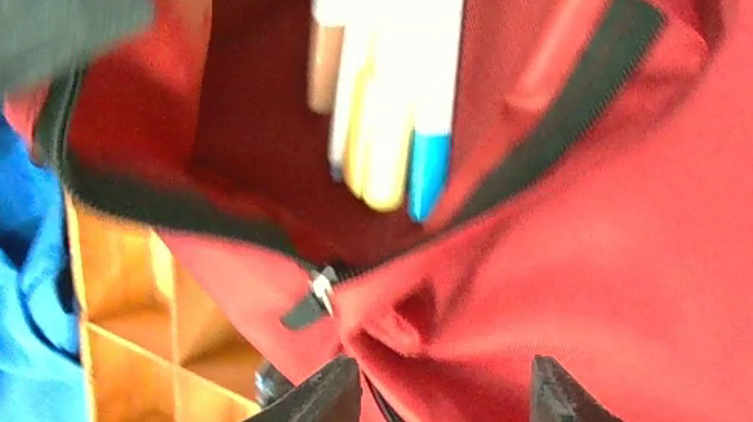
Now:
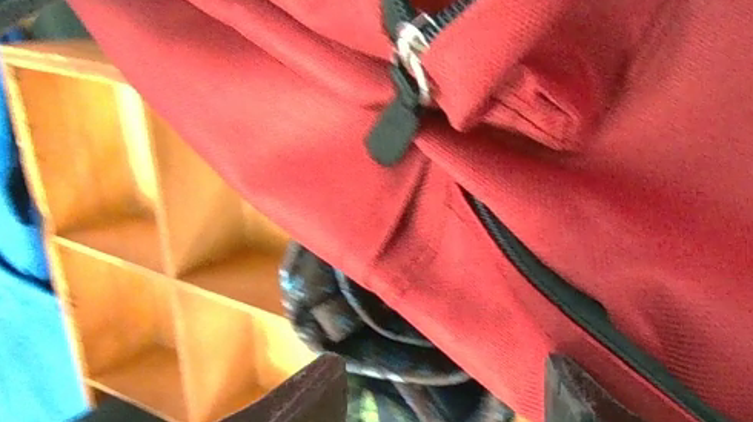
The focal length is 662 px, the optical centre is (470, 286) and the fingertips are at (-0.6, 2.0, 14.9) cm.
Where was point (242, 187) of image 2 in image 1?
[234, 320]
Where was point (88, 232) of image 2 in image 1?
[114, 320]
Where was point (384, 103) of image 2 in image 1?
[301, 300]
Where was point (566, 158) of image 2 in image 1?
[412, 361]
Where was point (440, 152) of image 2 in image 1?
[345, 340]
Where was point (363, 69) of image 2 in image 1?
[294, 280]
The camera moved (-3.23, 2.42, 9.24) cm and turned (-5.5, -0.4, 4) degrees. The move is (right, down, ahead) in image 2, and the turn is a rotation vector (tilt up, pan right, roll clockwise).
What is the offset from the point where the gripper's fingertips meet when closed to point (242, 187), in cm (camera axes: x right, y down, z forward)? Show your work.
Match in image 1: (234, 320)
Lens distortion: small
With the camera's turn undone = (234, 320) rotated by (5.5, 0.4, -4) degrees = (240, 273)
Shift in y = 273 - 187 = 86 px
Pixels from centre = 273 - 286 = -13 px
Depth = (focal length · move down - pixels from centre · move ahead) / shift = (662 · 2.42 - (-13) · 9.24) / 86 = (1602.04 - (-120.12)) / 86 = 1722.16 / 86 = 20.0 cm
Right of the camera = (x - centre x) · depth / focal length = (242 - 470) · 20.0 / 662 = -6.9 cm
Down from the camera = (y - centre y) · depth / focal length = (187 - 286) · 20.0 / 662 = -3.0 cm
Offset = (right, down, depth) - fingertips = (-6.9, -3.0, 20.0) - (-0.6, 2.0, 14.9) = (-6.3, -5.0, 5.1) cm
Is that point where the fingertips would close? no
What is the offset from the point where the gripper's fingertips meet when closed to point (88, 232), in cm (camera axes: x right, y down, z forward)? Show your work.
Match in image 1: (114, 320)
Lens distortion: small
With the camera's turn undone = (114, 320) rotated by (5.5, 0.4, -4) degrees = (122, 281)
Shift in y = 281 - 232 = 49 px
Pixels from centre = 281 - 286 = -5 px
Depth = (focal length · move down - pixels from centre · move ahead) / shift = (662 · 2.42 - (-5) · 9.24) / 49 = (1602.04 - (-46.2)) / 49 = 1648.24 / 49 = 33.6 cm
Right of the camera ≈ -19.5 cm
Down from the camera ≈ -2.8 cm
Offset = (right, down, depth) - fingertips = (-19.5, -2.8, 33.6) - (-0.6, 2.0, 14.9) = (-18.9, -4.8, 18.7) cm
Is that point where the fingertips would close? no
